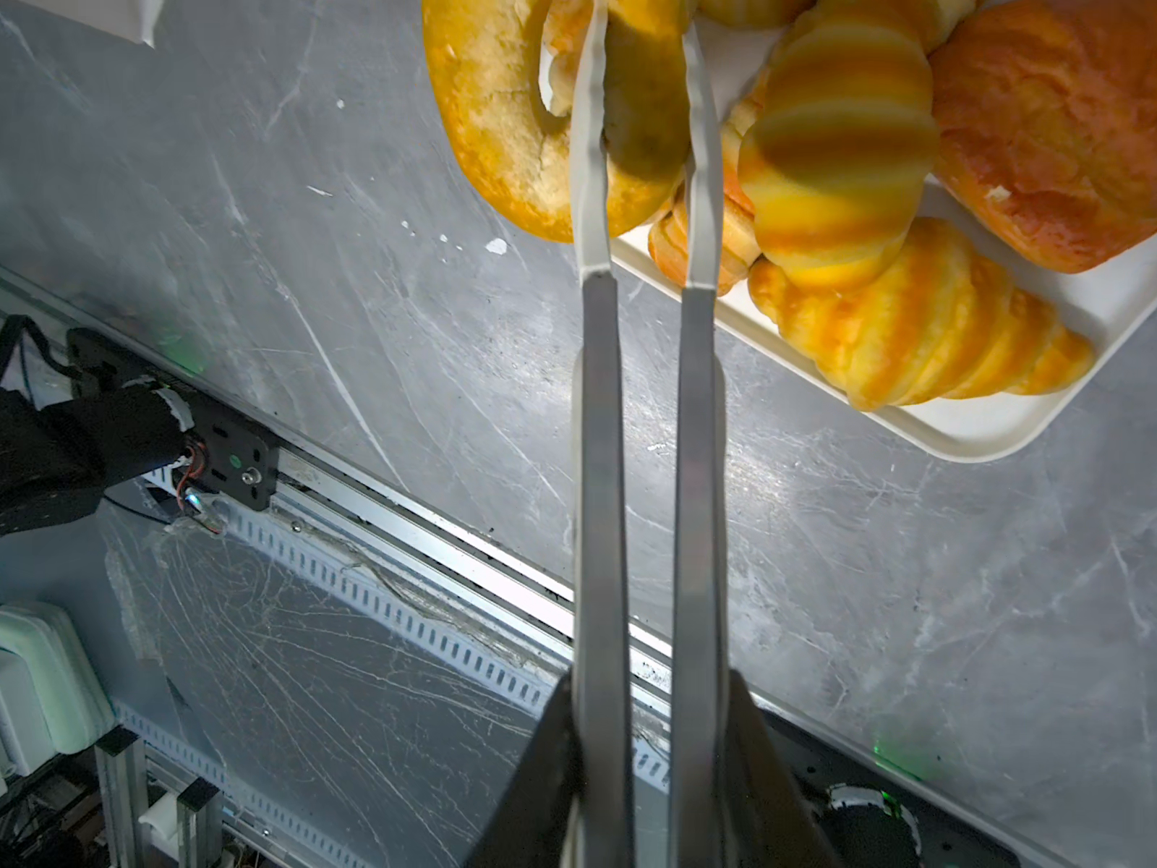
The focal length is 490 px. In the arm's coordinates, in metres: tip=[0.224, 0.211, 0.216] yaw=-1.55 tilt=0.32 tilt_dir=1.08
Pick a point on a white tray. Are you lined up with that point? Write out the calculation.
White tray: at (1107, 299)
Going straight down, the gripper lands at: (640, 696)
Offset right in the picture ≈ 0.162 m
Offset up in the picture ≈ 0.059 m
Picture right, in the arm's axes = (cos(yaw), sin(yaw)) = (cos(-1.55), sin(-1.55)) = (0.021, -1.000)
Picture up, in the arm's axes = (-sin(yaw), cos(yaw)) = (1.000, 0.021)
Move = offset right * picture right + offset up * picture up = 0.162 * (0.021, -1.000) + 0.059 * (1.000, 0.021) = (0.062, -0.161) m
New position = tip + move = (0.224, 0.211) + (0.062, -0.161) = (0.286, 0.050) m
Distance to move = sqrt(0.062^2 + (-0.161)^2) = 0.173 m
Lined up (within 0.02 m)? 0.173 >= 0.02, so no
